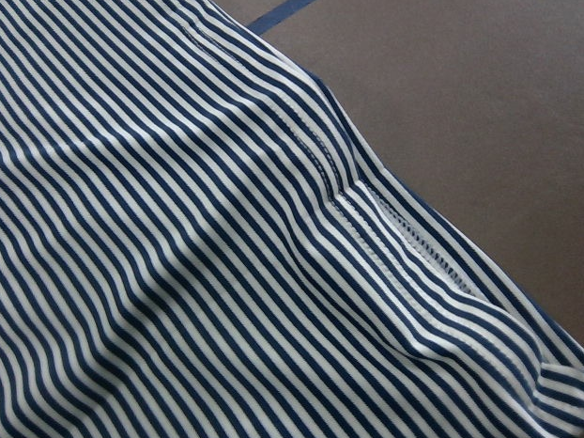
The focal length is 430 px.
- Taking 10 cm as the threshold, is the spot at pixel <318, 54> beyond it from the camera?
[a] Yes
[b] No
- [a]
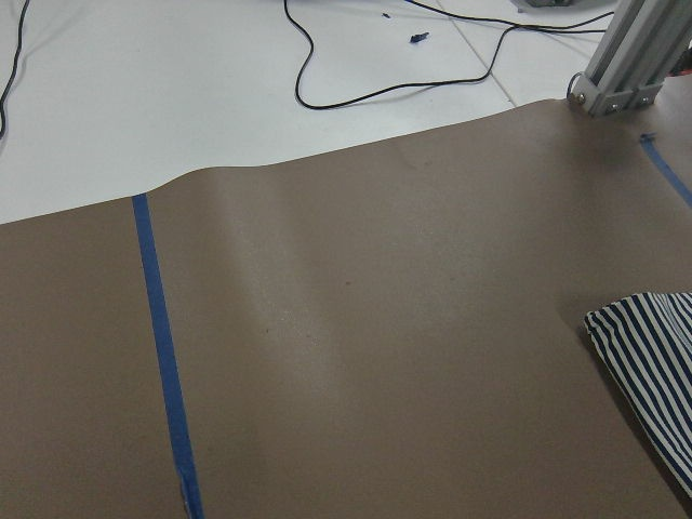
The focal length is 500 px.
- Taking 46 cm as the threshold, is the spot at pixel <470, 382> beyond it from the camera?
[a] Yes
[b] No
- [b]
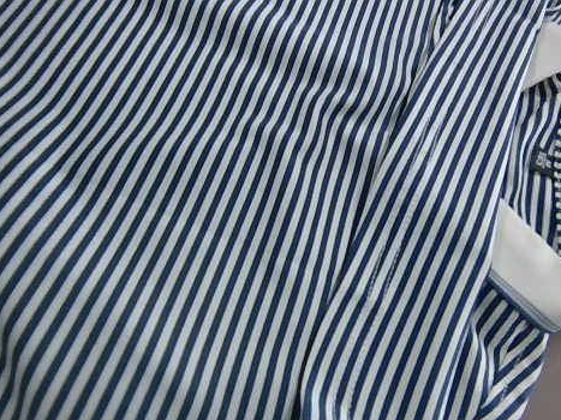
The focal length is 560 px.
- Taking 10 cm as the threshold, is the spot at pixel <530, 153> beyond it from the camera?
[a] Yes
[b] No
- [a]
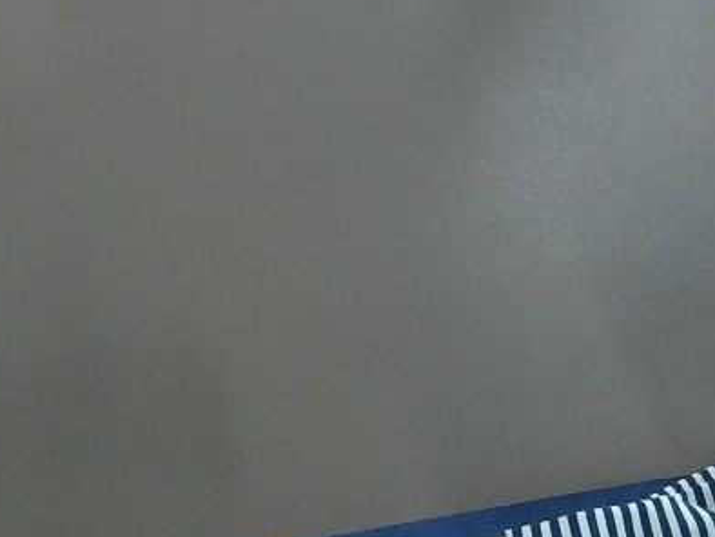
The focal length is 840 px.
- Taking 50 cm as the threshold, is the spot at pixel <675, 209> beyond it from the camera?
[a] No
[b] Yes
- [a]
